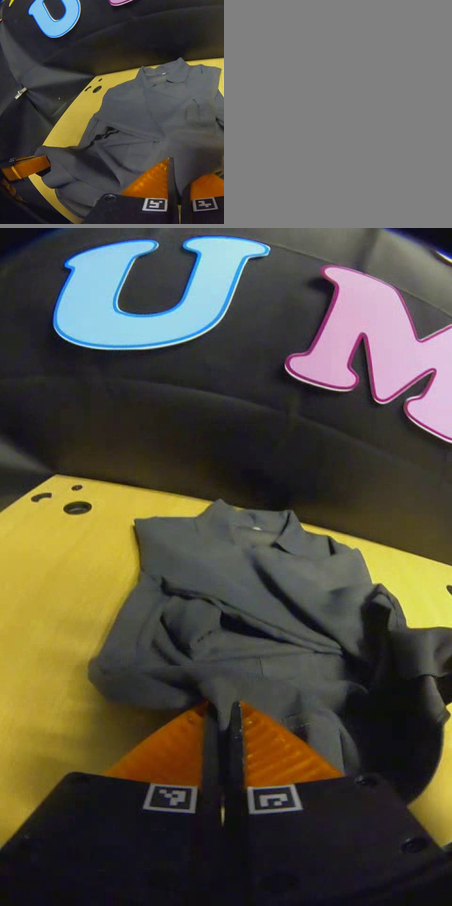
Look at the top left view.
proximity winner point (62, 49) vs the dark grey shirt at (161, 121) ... The dark grey shirt at (161, 121).
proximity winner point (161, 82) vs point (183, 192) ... Point (183, 192).
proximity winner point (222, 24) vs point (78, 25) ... Point (222, 24).
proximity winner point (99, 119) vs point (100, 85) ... Point (99, 119).
